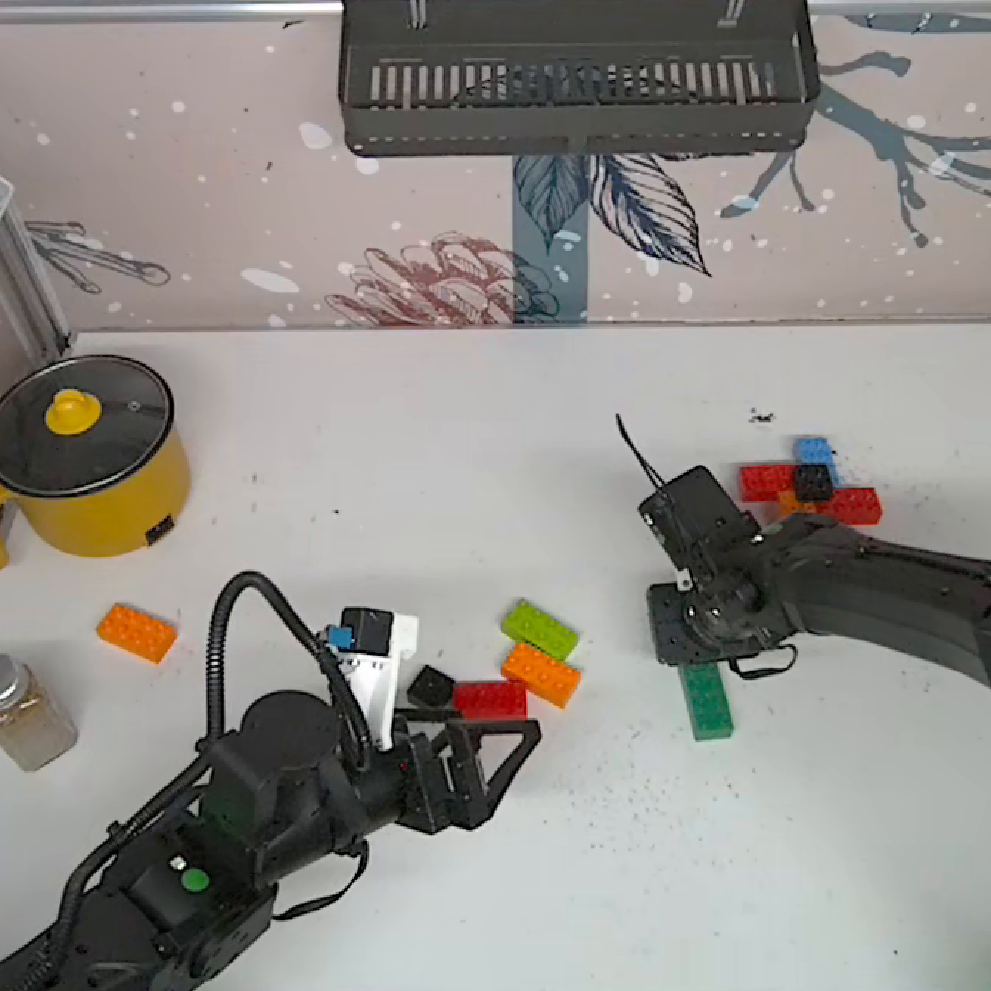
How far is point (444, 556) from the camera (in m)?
1.044
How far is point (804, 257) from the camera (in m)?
1.203
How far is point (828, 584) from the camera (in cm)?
65.9
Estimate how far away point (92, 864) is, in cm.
61.3
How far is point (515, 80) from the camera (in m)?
1.073
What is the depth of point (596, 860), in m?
0.863
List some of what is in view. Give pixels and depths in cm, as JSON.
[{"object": "small glass spice jar", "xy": [21, 714], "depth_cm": 85.3}, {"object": "orange lego brick", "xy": [155, 642], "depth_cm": 96.8}, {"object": "black hanging wire basket", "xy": [438, 75], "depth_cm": 107.8}, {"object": "yellow pot with black lid", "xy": [84, 453], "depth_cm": 98.6}]
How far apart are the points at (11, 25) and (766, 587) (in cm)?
84.6
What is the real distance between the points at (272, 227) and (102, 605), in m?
0.436
